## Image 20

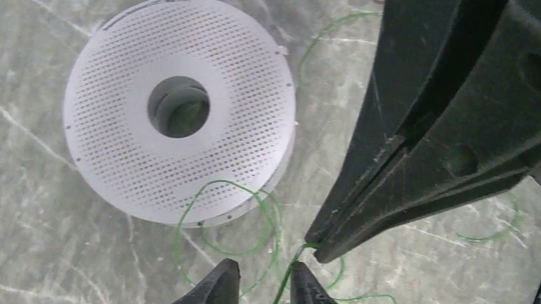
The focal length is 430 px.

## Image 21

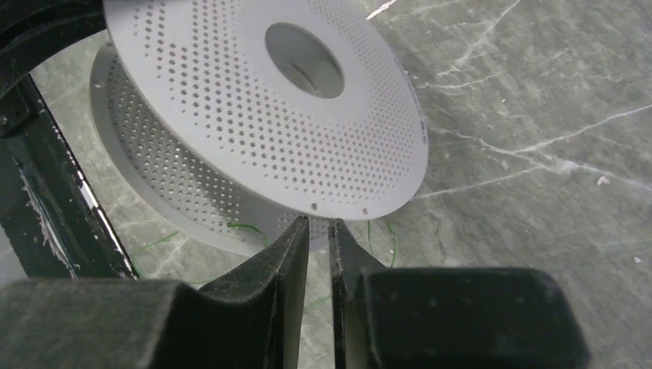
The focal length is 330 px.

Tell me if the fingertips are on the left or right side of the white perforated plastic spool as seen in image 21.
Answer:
right
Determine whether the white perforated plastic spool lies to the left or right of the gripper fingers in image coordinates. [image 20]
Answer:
left
